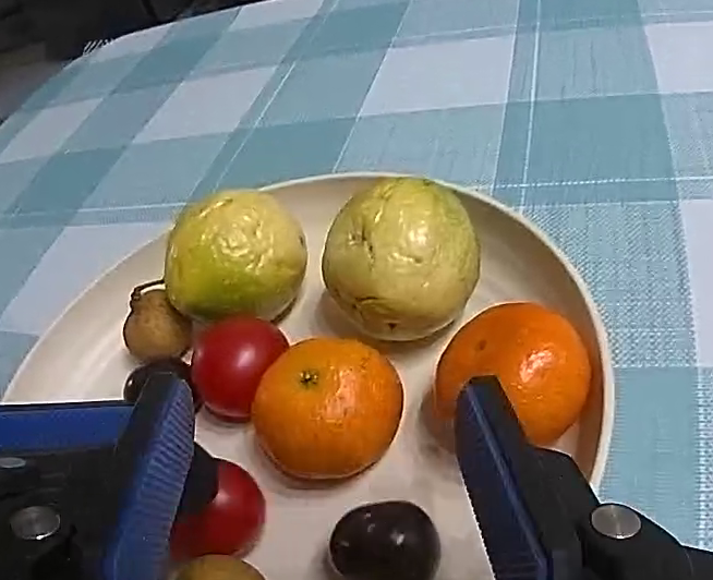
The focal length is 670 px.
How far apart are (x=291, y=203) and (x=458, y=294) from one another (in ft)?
0.30

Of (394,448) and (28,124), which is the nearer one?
(394,448)

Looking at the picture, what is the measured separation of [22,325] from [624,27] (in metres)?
0.35

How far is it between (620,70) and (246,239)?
0.21 meters

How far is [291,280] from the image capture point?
223mm

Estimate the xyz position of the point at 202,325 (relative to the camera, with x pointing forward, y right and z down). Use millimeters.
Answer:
(237, -55, 13)

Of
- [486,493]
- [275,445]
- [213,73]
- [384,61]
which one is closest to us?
[486,493]

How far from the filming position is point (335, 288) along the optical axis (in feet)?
0.65

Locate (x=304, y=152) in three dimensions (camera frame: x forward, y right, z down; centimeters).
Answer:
(32.4, -2.5, -6.7)

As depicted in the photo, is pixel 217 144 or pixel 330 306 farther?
pixel 217 144

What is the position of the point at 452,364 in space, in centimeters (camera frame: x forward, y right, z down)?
(16.9, 2.5, 1.9)

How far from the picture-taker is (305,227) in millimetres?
254

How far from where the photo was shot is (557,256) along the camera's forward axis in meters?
0.19

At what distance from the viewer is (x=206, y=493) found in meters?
0.15

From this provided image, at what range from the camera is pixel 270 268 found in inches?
8.48

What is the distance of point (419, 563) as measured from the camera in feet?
0.48

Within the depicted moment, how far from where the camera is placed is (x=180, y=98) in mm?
417

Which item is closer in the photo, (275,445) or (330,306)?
(275,445)

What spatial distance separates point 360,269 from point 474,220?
2.02 inches

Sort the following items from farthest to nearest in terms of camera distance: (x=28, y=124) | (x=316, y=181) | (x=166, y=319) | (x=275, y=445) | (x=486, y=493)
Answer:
1. (x=28, y=124)
2. (x=316, y=181)
3. (x=166, y=319)
4. (x=275, y=445)
5. (x=486, y=493)

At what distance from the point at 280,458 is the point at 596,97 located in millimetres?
217

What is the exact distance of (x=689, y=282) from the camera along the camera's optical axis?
203 millimetres

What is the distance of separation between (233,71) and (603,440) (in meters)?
0.36
